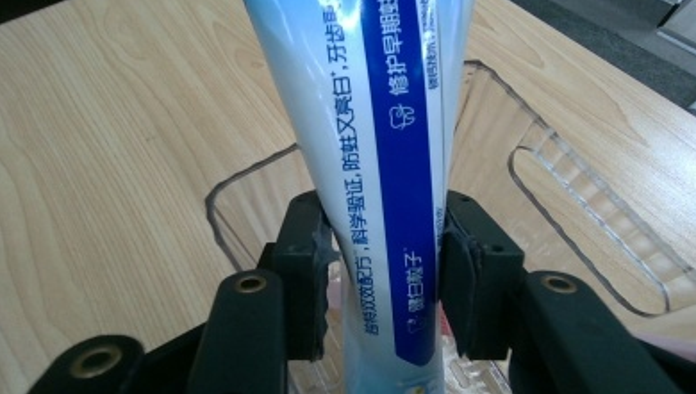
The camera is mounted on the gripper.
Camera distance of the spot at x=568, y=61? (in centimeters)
roughly 27.9 centimeters
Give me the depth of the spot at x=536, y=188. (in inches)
roughly 9.0 inches
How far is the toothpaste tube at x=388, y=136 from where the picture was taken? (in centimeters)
roughly 7.2 centimeters
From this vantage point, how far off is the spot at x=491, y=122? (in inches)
roughly 5.0 inches
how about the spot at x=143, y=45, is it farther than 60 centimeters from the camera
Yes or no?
no
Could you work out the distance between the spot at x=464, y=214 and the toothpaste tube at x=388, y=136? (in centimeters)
roughly 2.7 centimeters
